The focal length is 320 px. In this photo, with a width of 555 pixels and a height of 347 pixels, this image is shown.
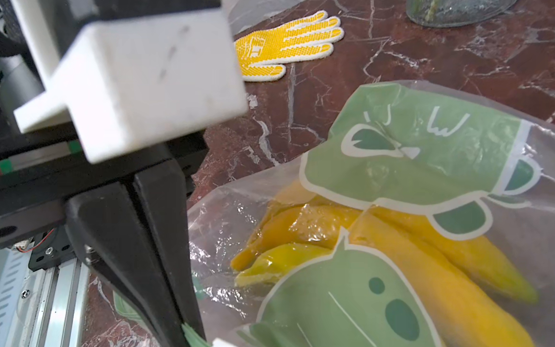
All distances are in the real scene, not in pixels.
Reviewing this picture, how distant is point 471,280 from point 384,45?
12.99 inches

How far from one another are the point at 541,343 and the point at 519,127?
0.126 meters

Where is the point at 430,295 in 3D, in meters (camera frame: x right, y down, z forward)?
(0.084, 0.065, 0.187)

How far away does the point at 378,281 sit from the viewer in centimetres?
18.5

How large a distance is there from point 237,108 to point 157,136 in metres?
0.018

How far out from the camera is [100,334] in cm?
26.4

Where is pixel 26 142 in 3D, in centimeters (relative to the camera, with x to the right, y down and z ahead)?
(-8.9, -1.0, 10.6)

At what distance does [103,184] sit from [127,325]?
0.683 ft

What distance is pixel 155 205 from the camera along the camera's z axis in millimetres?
123

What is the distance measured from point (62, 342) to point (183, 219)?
25.2cm

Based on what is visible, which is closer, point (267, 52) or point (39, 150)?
point (39, 150)

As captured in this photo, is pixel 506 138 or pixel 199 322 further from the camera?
pixel 506 138

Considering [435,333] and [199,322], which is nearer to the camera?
[199,322]

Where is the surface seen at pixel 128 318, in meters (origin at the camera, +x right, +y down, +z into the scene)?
(-0.137, 0.124, 0.267)

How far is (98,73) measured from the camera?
0.053 m

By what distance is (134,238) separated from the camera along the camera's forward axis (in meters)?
0.116

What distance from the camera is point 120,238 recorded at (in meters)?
0.113

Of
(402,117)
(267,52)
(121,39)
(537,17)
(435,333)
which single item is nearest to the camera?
(121,39)

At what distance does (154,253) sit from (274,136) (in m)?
0.286

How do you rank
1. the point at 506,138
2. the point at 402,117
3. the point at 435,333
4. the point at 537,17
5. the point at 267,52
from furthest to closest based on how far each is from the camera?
the point at 267,52 → the point at 537,17 → the point at 402,117 → the point at 506,138 → the point at 435,333

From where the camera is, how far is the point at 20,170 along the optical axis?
10.1cm

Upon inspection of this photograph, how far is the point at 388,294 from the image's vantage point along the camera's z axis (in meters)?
0.179

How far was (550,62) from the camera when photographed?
36.5cm
